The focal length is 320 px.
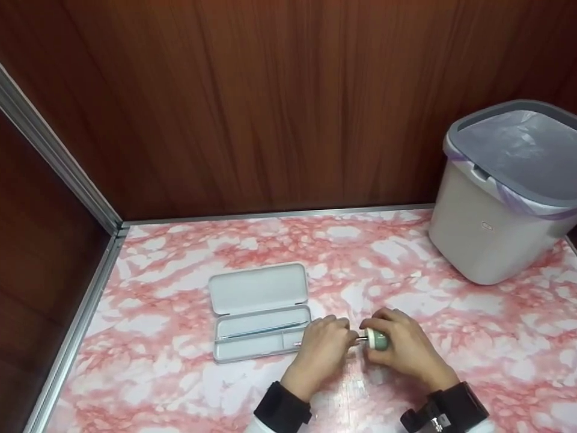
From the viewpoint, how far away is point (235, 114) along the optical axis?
2.213 feet

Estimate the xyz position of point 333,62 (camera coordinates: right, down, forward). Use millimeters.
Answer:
(84, -288, 590)

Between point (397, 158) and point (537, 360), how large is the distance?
494 millimetres

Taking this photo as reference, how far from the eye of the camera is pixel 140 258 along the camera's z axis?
80.8cm

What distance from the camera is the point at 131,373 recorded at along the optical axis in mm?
628

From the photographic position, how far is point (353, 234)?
79.5cm

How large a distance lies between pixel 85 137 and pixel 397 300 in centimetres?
76.4

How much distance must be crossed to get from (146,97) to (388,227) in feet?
2.026

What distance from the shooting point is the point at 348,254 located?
756 mm

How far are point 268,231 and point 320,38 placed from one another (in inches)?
17.90

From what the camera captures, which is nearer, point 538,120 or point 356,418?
point 356,418

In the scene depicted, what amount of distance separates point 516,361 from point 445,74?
1.850 ft

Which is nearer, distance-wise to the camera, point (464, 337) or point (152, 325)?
point (464, 337)

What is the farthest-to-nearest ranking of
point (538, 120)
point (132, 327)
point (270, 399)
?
1. point (132, 327)
2. point (538, 120)
3. point (270, 399)

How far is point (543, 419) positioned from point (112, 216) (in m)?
1.047

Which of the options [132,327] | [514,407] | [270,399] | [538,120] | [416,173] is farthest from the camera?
[416,173]

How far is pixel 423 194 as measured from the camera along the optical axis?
32.78 inches

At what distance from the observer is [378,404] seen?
1.798ft

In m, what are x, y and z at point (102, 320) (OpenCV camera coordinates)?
(-0.401, 0.225, 0.708)

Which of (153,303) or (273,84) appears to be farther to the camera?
(153,303)

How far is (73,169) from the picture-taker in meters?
0.755

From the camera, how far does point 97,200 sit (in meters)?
0.839

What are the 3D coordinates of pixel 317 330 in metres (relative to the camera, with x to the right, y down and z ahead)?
(0.049, 0.191, 0.527)
